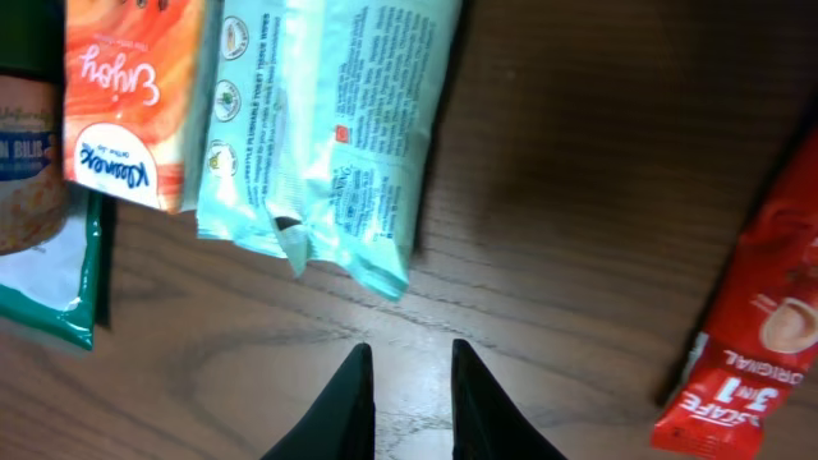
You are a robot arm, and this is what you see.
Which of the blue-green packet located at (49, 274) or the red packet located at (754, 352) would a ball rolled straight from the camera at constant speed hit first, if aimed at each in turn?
The red packet
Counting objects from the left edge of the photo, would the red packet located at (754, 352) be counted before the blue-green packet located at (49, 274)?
No
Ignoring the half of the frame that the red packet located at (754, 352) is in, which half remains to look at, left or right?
Left
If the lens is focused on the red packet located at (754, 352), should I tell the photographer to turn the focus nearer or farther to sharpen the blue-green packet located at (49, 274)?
Farther
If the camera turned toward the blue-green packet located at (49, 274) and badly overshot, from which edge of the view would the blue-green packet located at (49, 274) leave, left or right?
Right
